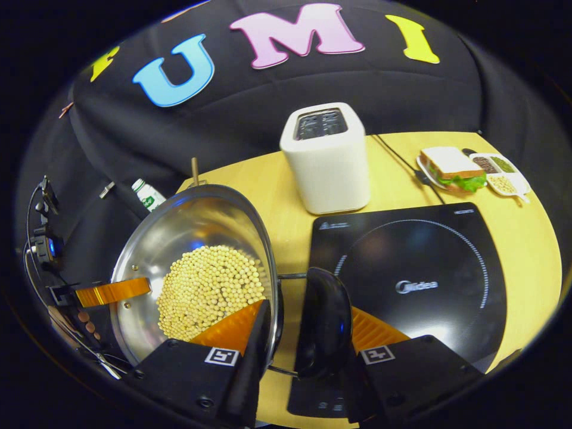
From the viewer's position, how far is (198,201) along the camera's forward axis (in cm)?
21.4

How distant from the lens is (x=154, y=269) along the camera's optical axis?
237 mm

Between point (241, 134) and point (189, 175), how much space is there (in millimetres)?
313

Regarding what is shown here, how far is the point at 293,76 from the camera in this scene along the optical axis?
17.85 inches

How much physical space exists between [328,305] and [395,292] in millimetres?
126

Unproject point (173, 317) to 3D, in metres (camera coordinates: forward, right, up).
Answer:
(0.189, -0.155, -0.154)

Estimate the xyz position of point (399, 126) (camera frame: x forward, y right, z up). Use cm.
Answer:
(54.8, 41.3, 37.6)

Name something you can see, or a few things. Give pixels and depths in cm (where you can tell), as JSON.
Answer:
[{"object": "small divided dish", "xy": [499, 173]}, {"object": "pot", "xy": [177, 238], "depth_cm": 24.6}, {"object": "white toaster", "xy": [326, 158], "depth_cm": 25.0}, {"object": "sandwich", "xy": [451, 167], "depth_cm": 24.9}, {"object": "black cooktop", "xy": [415, 280], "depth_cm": 16.9}]

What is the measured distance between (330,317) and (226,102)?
70.4cm

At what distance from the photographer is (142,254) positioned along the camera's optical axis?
0.227m

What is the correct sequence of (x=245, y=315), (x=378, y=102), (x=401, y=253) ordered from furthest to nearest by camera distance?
1. (x=378, y=102)
2. (x=401, y=253)
3. (x=245, y=315)

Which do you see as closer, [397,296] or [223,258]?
[397,296]

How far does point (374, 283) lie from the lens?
191mm

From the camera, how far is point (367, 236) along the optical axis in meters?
0.237

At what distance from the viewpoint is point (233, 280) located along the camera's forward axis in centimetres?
19.8

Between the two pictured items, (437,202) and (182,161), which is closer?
(437,202)

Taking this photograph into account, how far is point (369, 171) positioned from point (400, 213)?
7.58 inches

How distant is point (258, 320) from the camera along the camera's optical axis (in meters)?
0.099
